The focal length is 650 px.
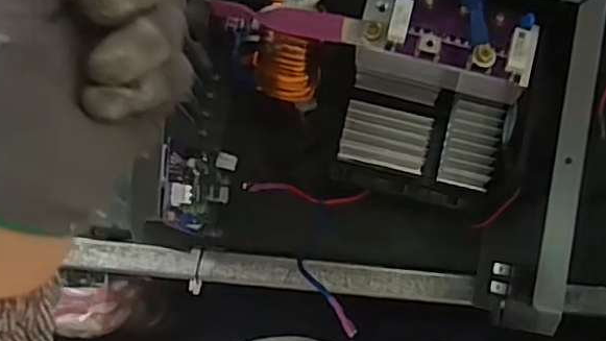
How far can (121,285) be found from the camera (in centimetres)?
51.6

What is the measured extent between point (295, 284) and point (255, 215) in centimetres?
5.8

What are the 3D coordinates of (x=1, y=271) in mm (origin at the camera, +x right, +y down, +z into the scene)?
(-131, 46, 303)

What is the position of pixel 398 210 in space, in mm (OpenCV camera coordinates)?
(69, 29, 454)

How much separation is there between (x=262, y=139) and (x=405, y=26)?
156 mm

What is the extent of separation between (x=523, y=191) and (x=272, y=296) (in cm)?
34.0

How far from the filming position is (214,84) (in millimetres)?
489

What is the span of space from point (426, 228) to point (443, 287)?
4.6cm

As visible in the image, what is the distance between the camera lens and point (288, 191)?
18.55 inches

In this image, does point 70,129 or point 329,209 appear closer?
point 70,129

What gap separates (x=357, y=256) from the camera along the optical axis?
0.468 metres

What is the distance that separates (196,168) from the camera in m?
0.407

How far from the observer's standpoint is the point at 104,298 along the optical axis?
0.499 m

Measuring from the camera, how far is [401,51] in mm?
362

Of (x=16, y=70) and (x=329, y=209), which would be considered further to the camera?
(x=329, y=209)

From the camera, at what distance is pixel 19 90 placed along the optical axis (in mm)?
256

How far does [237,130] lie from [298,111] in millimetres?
50

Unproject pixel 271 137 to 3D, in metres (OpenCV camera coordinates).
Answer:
(-0.020, -0.023, 0.473)

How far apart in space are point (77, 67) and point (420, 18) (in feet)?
0.605

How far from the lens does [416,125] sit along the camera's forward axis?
1.402 feet
